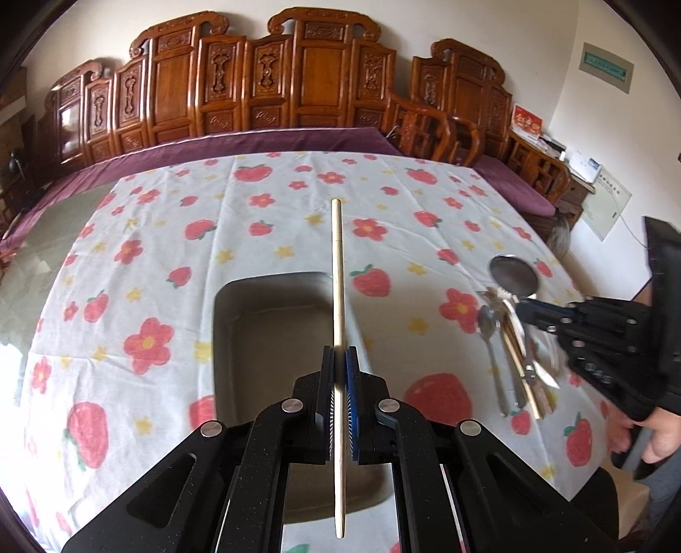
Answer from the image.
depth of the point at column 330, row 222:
39.2cm.
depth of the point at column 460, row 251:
39.2cm.
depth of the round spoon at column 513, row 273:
37.9cm.
